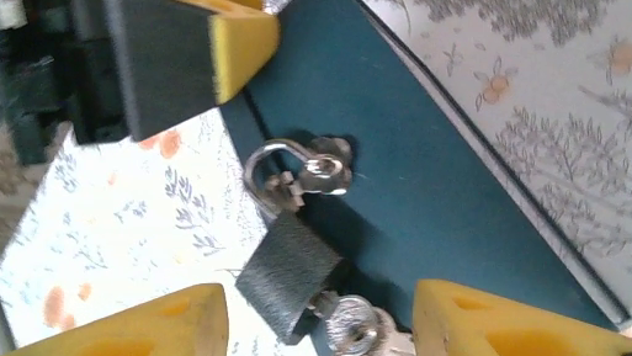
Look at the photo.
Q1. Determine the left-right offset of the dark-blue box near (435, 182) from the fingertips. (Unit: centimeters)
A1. 3.6 cm to the right

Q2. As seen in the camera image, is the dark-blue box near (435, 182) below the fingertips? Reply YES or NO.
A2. NO

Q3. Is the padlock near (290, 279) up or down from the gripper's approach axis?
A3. down

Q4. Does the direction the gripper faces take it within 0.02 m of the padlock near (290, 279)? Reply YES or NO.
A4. NO

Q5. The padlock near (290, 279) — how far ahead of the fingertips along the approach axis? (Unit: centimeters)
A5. approximately 4.4 cm

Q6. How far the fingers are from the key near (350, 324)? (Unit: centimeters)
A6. approximately 5.0 cm

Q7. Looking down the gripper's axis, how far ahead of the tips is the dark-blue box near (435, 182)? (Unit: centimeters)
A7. approximately 5.6 cm

